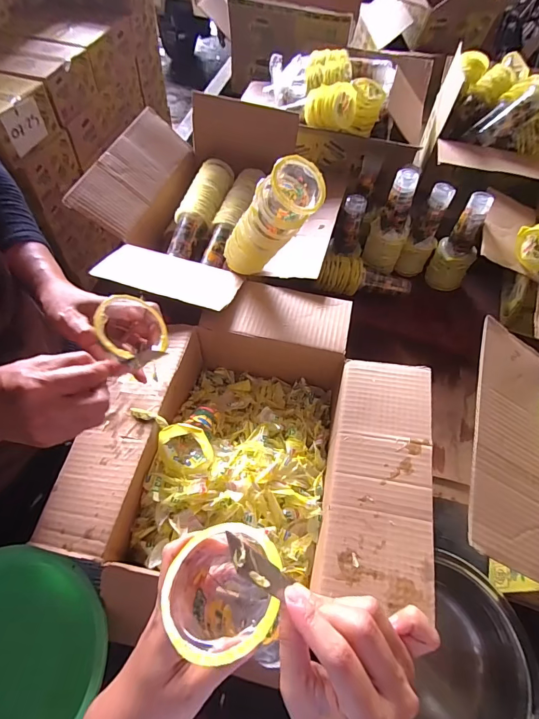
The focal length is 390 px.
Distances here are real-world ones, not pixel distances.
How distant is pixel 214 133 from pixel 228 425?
63.7 cm

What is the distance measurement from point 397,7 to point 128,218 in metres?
1.180

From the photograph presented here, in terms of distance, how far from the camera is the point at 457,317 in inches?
31.04

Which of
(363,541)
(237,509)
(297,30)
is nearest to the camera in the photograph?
(363,541)

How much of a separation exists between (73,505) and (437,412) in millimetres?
590

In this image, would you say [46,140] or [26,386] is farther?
[46,140]

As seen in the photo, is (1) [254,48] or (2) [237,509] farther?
(1) [254,48]

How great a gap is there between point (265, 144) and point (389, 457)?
2.243 feet

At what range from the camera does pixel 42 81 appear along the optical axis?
1113 millimetres

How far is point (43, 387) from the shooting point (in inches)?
11.67

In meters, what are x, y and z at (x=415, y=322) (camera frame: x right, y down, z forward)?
(0.299, -0.076, 0.790)

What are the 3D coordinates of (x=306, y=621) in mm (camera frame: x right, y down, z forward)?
(19, 138, 203)

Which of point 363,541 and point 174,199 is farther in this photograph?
point 174,199

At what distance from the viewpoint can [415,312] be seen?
0.799 meters

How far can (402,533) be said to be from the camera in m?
0.436

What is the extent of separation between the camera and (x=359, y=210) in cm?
74.9

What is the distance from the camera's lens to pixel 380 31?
1273mm

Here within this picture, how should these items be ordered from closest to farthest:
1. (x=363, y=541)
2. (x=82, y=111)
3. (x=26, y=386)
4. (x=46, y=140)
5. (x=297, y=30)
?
1. (x=26, y=386)
2. (x=363, y=541)
3. (x=297, y=30)
4. (x=46, y=140)
5. (x=82, y=111)

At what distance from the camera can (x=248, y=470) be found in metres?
0.517

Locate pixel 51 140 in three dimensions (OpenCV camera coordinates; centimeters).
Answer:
(-66.6, -66.9, 117.9)

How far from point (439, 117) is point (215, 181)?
553 millimetres

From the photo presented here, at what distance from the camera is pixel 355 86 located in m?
0.798

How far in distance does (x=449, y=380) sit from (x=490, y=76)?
2.454 feet
